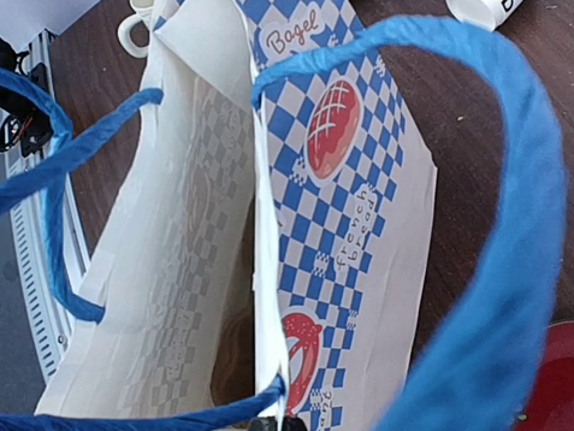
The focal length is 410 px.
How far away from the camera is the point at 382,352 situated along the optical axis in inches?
10.55

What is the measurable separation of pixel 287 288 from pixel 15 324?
1.498 feet

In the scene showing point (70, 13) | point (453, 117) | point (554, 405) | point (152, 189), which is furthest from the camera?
point (70, 13)

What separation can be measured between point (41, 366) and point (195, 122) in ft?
1.325

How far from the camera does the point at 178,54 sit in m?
0.163

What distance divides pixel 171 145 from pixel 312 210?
74mm

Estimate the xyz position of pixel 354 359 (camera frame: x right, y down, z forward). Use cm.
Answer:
(4.1, 8.7, 23.5)

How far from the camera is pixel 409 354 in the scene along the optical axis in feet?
1.008

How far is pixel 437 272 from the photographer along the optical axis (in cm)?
32.2

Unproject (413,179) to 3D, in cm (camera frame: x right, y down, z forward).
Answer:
(9.0, -2.5, 28.2)

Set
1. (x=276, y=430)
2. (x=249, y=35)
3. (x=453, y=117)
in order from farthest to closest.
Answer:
(x=453, y=117) > (x=249, y=35) > (x=276, y=430)

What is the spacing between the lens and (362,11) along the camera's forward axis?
1.406 feet

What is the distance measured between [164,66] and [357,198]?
0.406 ft

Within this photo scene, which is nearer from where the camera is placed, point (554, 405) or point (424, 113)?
point (554, 405)

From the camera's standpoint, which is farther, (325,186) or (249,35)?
(325,186)

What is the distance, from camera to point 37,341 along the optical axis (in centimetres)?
42.4

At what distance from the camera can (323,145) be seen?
19.4 centimetres

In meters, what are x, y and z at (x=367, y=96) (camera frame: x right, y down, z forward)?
(0.045, -0.066, 0.220)

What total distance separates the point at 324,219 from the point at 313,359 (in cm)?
7.2

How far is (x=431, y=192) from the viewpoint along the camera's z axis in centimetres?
32.0

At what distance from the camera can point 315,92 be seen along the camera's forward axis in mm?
184

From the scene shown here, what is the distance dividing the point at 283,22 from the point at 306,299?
0.130 m

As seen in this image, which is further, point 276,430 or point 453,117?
point 453,117
